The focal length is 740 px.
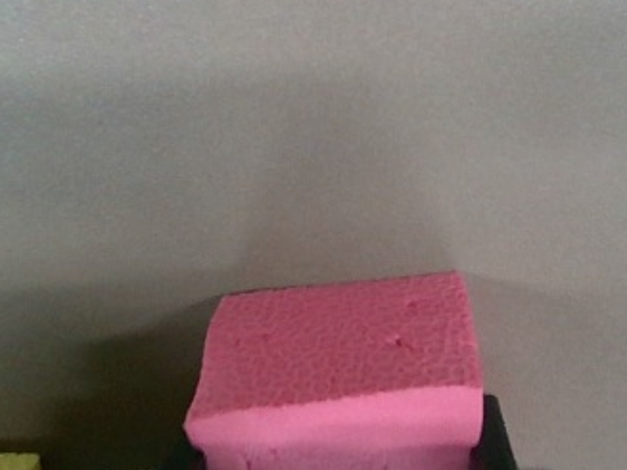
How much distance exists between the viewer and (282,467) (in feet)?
0.458

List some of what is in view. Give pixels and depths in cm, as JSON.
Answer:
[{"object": "pink block", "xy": [336, 434], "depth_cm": 13.7}]

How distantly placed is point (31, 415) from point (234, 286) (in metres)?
0.067

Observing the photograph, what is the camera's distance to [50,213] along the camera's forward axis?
0.191 metres

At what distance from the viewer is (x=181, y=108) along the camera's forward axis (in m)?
0.178

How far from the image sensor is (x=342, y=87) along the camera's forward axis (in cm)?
17.2

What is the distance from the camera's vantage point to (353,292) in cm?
17.6

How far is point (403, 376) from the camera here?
13.9 cm

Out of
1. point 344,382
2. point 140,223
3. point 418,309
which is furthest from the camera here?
point 140,223

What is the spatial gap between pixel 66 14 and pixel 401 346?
108 mm

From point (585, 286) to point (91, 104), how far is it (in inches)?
5.06

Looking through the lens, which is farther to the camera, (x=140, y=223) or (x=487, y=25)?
(x=140, y=223)

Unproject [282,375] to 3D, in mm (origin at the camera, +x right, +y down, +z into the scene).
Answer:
(-5, 26, 146)

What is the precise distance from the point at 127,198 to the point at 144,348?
0.040 m

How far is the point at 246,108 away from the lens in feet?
0.579

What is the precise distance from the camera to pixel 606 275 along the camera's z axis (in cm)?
17.9

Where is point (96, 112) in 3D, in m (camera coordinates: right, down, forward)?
(-0.051, -0.030, 0.182)

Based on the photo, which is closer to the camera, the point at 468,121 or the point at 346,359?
the point at 346,359
